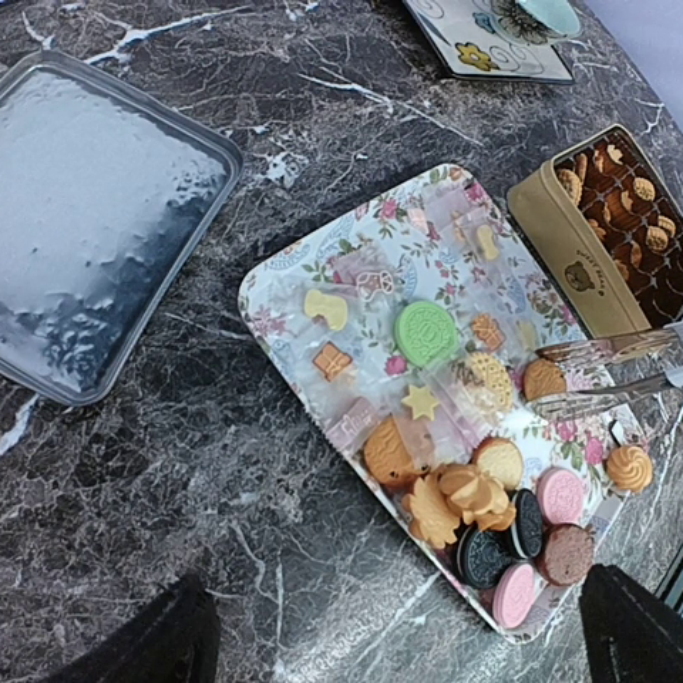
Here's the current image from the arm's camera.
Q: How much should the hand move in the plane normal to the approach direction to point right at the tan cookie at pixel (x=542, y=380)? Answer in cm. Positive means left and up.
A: [-10.4, -7.3]
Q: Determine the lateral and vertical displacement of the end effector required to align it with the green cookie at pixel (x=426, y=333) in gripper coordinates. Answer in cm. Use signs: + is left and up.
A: [-1.8, -3.1]
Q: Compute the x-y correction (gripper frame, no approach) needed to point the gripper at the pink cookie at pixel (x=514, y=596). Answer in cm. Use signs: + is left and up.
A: [-7.5, -17.1]
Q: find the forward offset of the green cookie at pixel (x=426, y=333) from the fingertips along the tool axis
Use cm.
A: 21.8
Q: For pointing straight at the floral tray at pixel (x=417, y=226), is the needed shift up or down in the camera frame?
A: up
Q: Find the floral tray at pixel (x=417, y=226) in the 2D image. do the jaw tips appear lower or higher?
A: lower
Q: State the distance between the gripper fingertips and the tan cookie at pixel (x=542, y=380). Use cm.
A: 26.6
